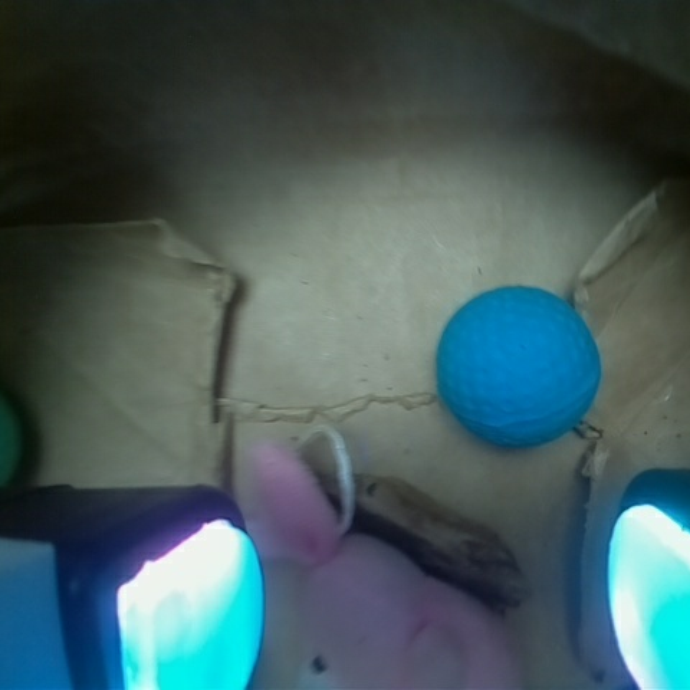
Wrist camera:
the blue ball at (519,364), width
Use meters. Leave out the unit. 0.040
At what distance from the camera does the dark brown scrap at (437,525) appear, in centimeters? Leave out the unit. 12.2
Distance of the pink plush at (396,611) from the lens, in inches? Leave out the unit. 4.1
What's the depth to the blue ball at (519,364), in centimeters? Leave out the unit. 10.9
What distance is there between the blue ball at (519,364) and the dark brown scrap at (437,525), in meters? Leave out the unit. 0.047
